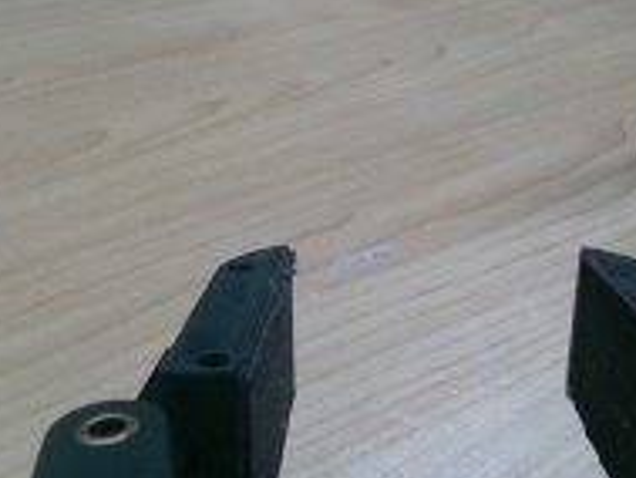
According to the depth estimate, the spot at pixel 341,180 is 0.257 m from the camera.
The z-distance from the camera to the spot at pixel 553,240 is 0.232 m.
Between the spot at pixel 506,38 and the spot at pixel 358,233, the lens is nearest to the spot at pixel 358,233.
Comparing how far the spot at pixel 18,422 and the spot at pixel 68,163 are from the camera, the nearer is the spot at pixel 18,422.
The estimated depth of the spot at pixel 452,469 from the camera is 0.162 m.
